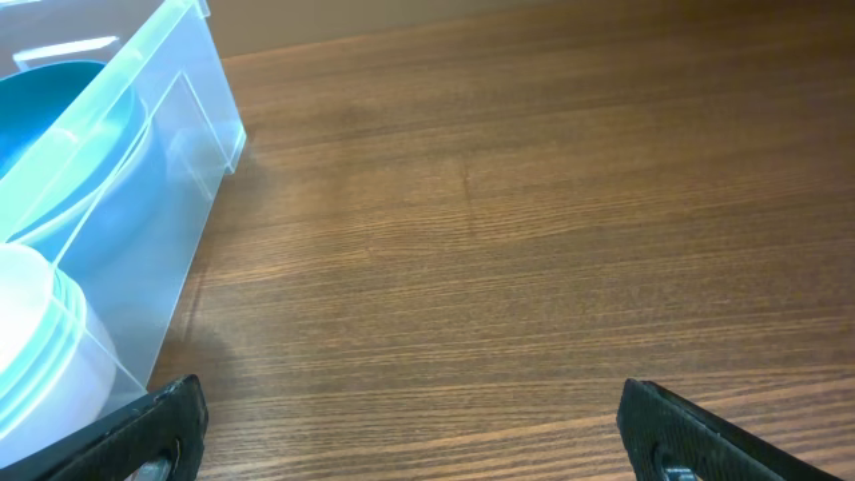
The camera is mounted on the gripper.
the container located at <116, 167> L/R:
Left.
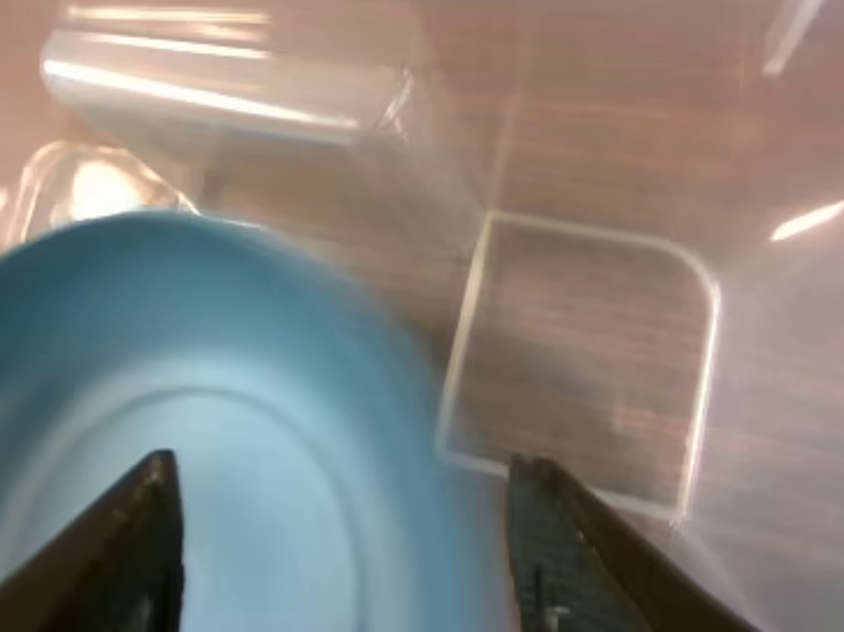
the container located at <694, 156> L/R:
Right.
